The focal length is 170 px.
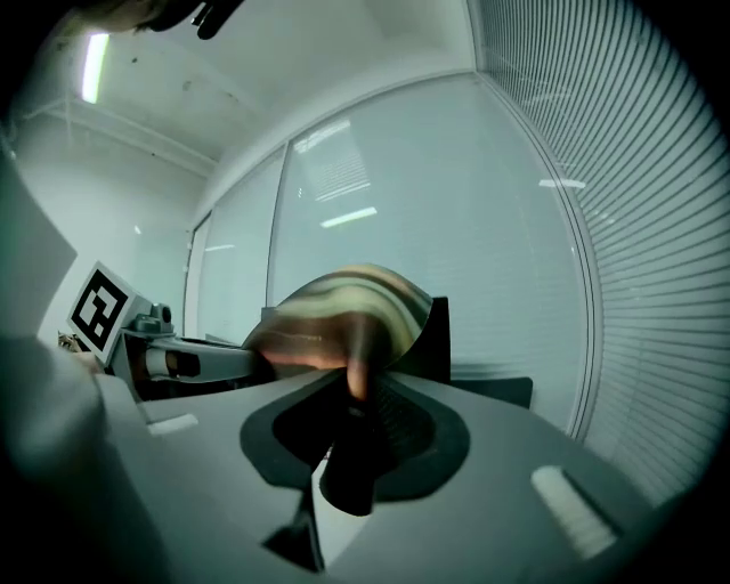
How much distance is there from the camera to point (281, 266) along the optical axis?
0.800 meters

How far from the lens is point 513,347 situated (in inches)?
14.93

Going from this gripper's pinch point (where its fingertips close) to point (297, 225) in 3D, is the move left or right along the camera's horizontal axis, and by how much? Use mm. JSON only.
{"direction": "left", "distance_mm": 319}

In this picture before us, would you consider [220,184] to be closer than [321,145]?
No

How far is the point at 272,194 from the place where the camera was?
0.928 metres

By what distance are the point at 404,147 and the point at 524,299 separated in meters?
0.700

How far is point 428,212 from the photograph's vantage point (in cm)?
52.4

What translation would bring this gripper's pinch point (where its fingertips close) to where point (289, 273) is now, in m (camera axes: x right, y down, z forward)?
(-0.342, -0.125, 0.661)

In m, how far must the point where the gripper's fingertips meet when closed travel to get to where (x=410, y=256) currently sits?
0.485

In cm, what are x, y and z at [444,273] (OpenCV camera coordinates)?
(24.0, -4.6, 48.9)

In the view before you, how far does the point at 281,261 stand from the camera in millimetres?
803

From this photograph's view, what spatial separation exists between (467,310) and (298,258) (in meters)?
0.697

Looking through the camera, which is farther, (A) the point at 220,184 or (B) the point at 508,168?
(A) the point at 220,184

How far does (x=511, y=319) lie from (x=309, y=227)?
83.2cm

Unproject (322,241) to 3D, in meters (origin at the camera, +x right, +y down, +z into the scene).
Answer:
(-0.175, -0.199, 0.701)

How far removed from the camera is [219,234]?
4.134 ft

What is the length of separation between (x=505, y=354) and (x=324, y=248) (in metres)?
0.728

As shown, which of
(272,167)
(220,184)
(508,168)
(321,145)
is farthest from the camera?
(220,184)

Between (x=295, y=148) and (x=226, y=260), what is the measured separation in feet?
3.123

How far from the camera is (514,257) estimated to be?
40.2 cm

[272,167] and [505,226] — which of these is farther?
[272,167]

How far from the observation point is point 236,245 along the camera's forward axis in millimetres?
1055

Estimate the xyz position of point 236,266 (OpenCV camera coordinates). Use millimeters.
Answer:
(-867, -151, 1018)

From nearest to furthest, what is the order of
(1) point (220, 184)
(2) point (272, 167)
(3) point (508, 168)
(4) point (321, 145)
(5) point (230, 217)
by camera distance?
(3) point (508, 168) → (4) point (321, 145) → (2) point (272, 167) → (5) point (230, 217) → (1) point (220, 184)

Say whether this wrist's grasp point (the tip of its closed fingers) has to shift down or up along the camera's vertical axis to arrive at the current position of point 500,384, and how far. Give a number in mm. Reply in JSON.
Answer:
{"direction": "down", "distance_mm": 195}

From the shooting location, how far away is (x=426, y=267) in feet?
1.686

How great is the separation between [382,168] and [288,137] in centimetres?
92.9
